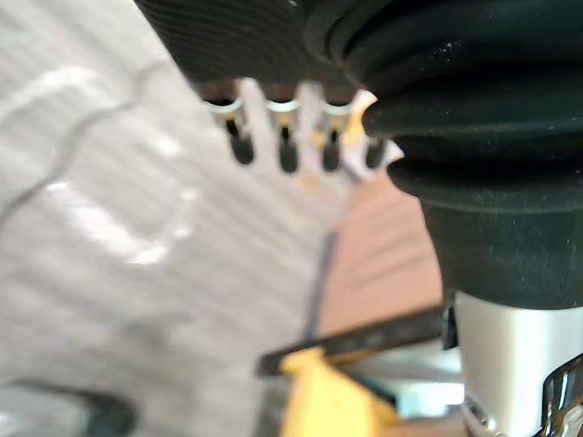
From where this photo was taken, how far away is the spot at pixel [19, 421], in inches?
About 13.9 inches.
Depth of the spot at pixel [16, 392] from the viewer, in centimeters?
Maybe 36.6 centimeters.
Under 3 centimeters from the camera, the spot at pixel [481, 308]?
no
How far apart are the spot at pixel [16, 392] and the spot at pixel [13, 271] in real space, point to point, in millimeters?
roughly 171 millimeters
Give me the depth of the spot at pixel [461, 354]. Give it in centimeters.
About 7.2 centimeters from the camera.
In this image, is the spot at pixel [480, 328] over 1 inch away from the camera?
yes
